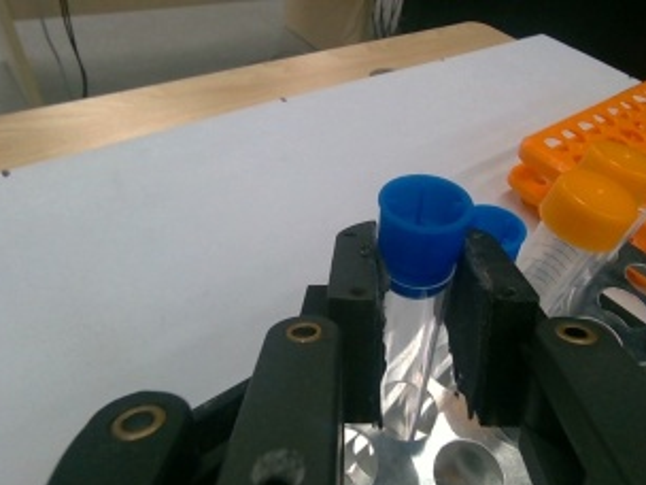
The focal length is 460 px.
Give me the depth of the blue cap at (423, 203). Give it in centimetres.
about 10.1 cm

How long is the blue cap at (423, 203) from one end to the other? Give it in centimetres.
about 2.6 cm

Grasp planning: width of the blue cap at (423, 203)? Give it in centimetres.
about 1.7 cm

